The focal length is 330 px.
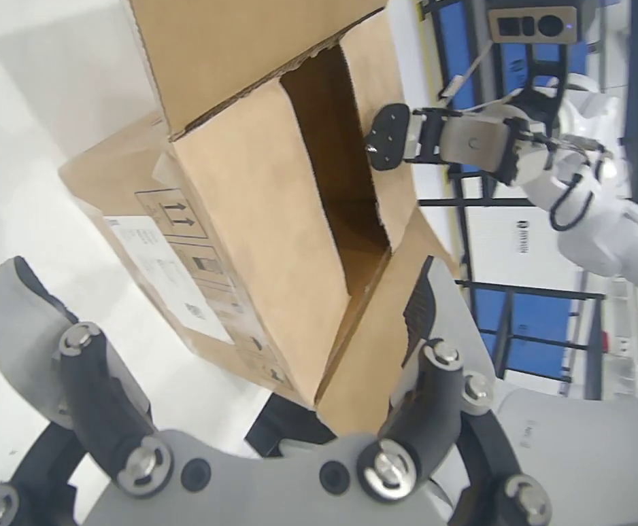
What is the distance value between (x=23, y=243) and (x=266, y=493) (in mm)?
255

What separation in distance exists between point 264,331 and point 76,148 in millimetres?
208

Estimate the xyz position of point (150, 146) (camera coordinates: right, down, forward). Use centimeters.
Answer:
(-8.0, -5.6, 14.3)

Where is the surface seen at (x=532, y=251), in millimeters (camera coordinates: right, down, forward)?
(1986, -109, 3300)

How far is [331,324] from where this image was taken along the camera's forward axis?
30.1cm

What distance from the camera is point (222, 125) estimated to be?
0.164 m

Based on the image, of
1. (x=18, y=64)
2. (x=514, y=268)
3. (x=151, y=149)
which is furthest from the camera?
(x=514, y=268)

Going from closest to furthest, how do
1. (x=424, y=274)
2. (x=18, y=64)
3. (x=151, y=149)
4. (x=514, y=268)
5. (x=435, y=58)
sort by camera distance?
(x=424, y=274)
(x=151, y=149)
(x=18, y=64)
(x=435, y=58)
(x=514, y=268)

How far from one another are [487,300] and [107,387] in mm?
3694

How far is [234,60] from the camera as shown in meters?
0.154

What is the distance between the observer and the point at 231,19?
0.462ft

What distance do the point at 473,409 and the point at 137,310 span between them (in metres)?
0.295

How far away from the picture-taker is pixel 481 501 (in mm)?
75

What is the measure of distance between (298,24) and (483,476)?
0.227 m

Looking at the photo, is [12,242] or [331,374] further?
[331,374]

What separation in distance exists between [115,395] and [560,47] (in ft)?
1.194

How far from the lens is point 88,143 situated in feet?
0.764

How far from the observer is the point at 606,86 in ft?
7.780

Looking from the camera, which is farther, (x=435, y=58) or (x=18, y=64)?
(x=435, y=58)

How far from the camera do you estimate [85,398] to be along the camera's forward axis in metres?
0.061

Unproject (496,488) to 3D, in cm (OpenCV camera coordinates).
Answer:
(3.8, 4.8, 7.4)

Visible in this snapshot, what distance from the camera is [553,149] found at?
257 millimetres
